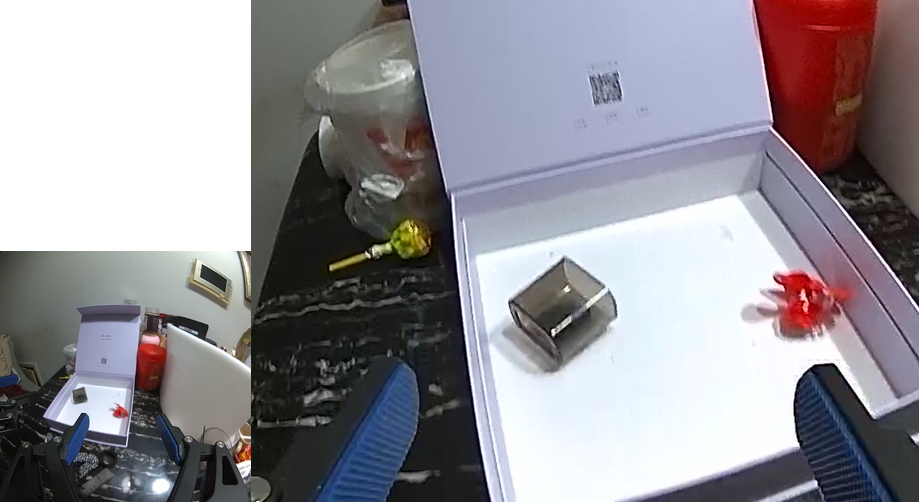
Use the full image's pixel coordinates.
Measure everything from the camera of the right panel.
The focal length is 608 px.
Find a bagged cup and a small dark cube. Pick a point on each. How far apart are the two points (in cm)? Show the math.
Bagged cup: pixel (369, 110), depth: about 36.6 cm
Small dark cube: pixel (562, 312), depth: about 32.8 cm
Difference in the image plane: about 17.4 cm
Depth difference = 36.6 - 32.8 = 3.8 cm
Distance = sqrt(difference in the image plane^2 + depth difference^2) = sqrt(17.4^2 + 3.8^2) = 17.8 cm
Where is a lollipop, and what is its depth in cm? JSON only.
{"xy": [404, 242], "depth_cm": 40.6}
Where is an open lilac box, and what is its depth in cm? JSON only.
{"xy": [910, 328], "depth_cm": 28.4}
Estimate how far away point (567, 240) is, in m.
0.42
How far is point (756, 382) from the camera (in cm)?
32.0
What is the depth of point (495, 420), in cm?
29.9
